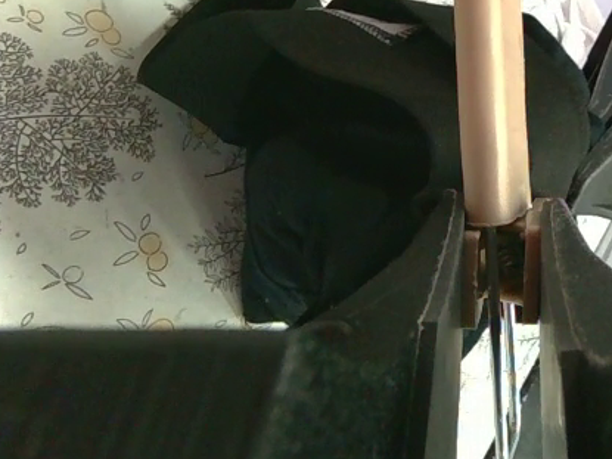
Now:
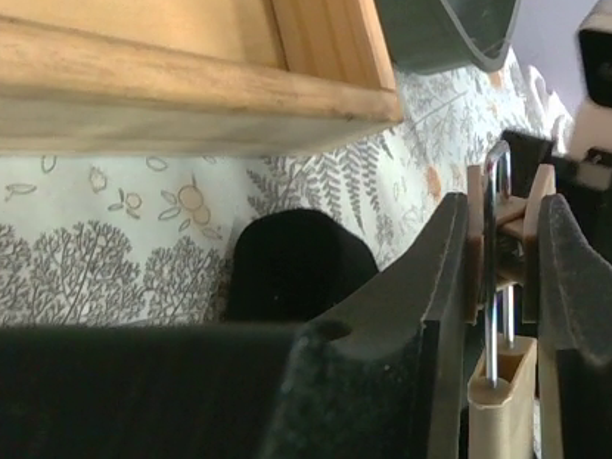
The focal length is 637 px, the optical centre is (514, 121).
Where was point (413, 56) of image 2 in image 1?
out of view
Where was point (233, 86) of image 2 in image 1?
out of view
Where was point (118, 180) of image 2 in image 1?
out of view
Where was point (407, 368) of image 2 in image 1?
on the gripper
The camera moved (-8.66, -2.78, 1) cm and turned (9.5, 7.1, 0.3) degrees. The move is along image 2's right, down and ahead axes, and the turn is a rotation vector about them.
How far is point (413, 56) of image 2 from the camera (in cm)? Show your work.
In image 1: out of view, so can't triangulate
Depth by eye ≈ 42.2 cm
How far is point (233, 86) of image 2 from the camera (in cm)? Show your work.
In image 1: out of view, so can't triangulate
Depth by eye ≈ 19.7 cm
